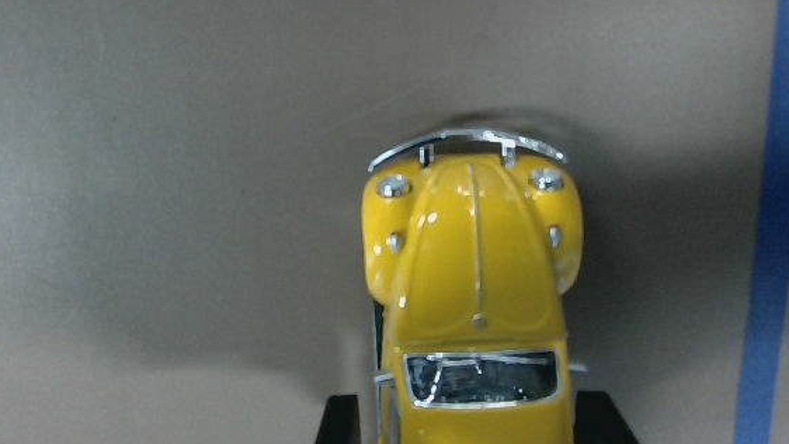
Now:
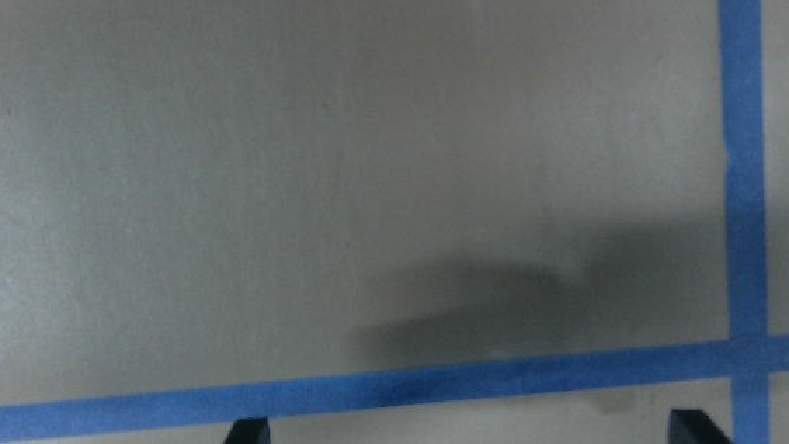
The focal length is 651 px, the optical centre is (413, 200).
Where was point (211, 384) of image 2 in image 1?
out of view
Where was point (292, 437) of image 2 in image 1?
out of view
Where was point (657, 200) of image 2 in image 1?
out of view
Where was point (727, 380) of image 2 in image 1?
out of view
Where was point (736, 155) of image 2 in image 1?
out of view
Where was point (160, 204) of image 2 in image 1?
out of view
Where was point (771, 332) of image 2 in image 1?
out of view
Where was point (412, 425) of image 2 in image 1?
out of view
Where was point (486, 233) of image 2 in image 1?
out of view
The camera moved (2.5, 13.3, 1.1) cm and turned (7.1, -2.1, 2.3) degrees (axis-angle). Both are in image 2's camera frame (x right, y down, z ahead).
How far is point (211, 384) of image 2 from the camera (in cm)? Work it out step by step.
In image 1: out of view, so can't triangulate
Estimated depth ≈ 17.0 cm
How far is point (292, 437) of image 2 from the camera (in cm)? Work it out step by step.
In image 1: out of view, so can't triangulate
Estimated depth ≈ 17.3 cm
